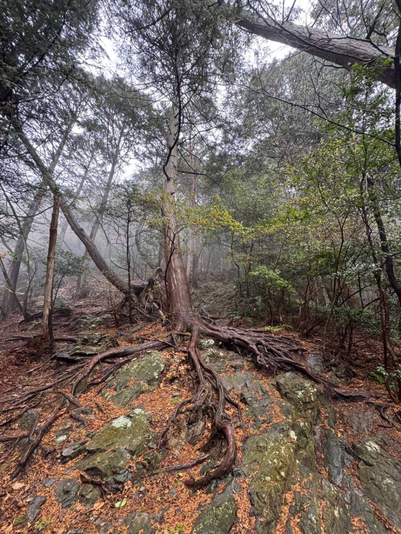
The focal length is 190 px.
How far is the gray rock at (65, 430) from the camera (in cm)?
290.4
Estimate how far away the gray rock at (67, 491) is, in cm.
216.4
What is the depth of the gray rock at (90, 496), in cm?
215.2
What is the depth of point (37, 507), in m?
2.00
